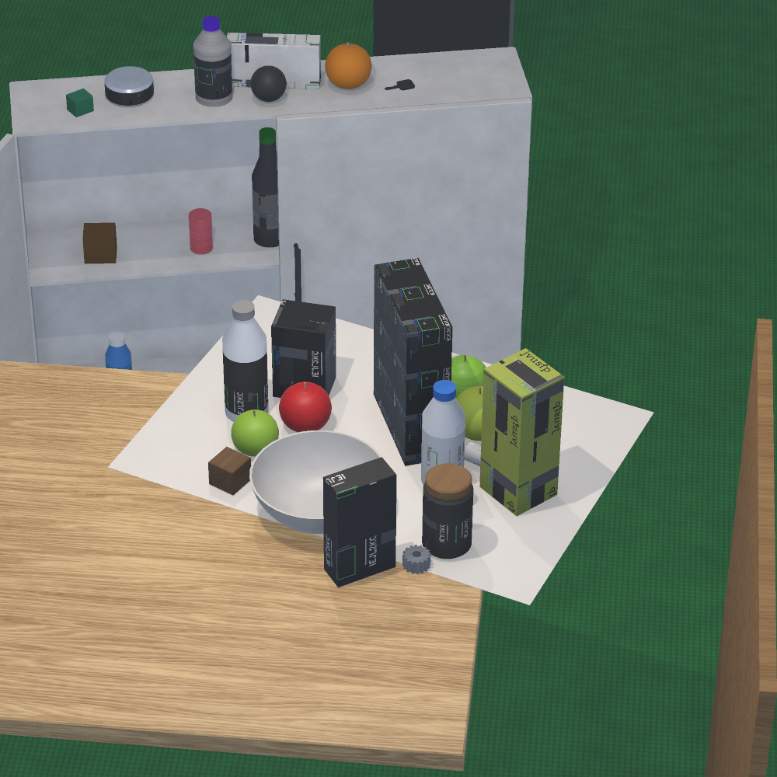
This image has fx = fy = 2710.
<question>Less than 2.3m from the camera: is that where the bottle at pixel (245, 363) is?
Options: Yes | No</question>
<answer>No</answer>
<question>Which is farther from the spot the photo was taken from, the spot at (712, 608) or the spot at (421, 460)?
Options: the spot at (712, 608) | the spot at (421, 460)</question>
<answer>the spot at (712, 608)</answer>
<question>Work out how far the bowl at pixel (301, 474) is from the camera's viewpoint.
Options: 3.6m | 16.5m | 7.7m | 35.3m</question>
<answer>3.6m</answer>
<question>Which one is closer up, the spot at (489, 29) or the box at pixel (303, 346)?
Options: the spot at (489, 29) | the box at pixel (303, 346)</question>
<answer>the box at pixel (303, 346)</answer>
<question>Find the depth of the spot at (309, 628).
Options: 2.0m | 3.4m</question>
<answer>3.4m</answer>
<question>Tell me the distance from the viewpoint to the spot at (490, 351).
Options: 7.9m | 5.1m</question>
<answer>5.1m</answer>
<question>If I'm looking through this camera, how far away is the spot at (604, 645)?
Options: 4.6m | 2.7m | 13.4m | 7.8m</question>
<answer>4.6m</answer>
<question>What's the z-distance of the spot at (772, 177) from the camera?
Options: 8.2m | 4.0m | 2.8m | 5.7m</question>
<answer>5.7m</answer>
